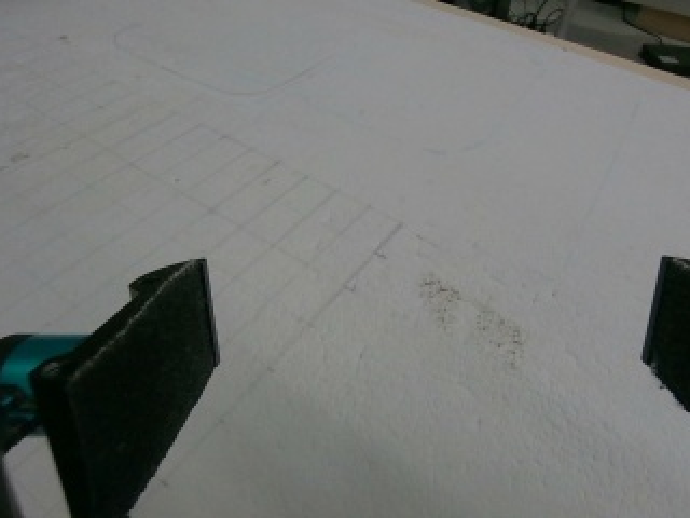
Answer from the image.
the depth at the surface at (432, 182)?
Its depth is about 24.9 centimeters.

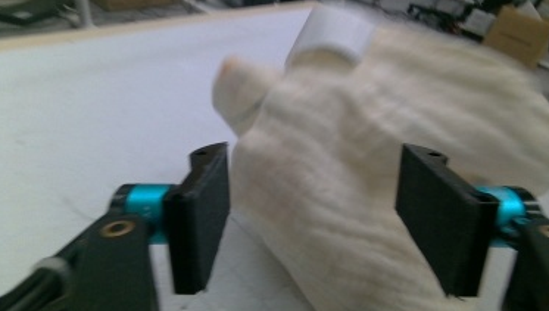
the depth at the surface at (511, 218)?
Its depth is about 6.9 centimeters.

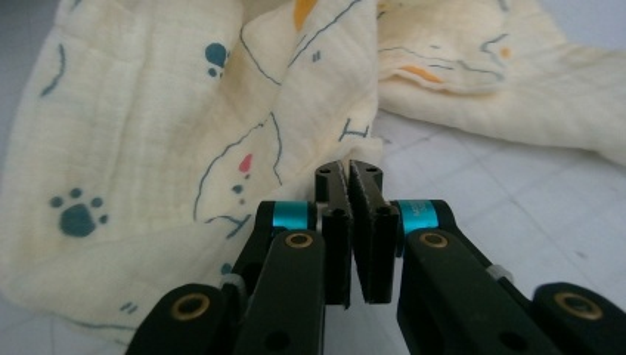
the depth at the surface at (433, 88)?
Its depth is about 14.5 centimeters.

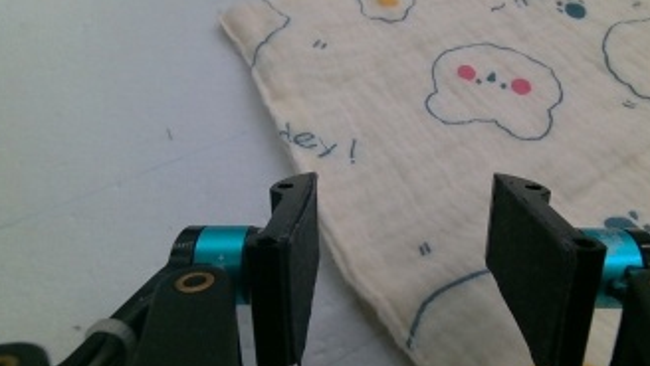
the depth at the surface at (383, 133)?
Its depth is about 15.3 centimeters.

